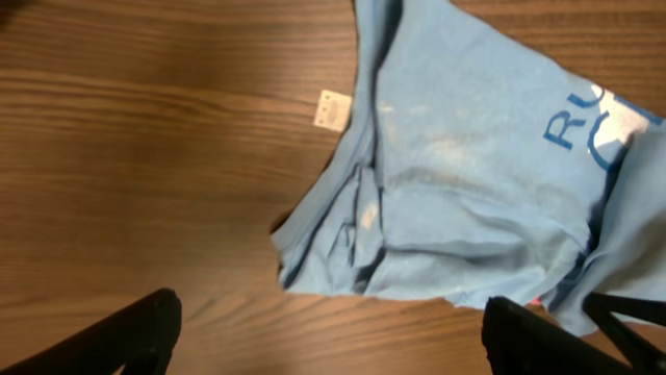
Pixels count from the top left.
Tell me the sideways offset of the fabric seen at (450,211) relative to the end effector. right by 9.8cm
To line the hand up with the small white tag seen at (334,108), how far left or right, and how far up or down? right by 0.0cm, up by 1.6cm
how far do I still have to push forward to be even with the fabric seen at (450,211) 17.7cm
How much distance separates the camera from the small white tag seen at (334,108)? 24.5cm
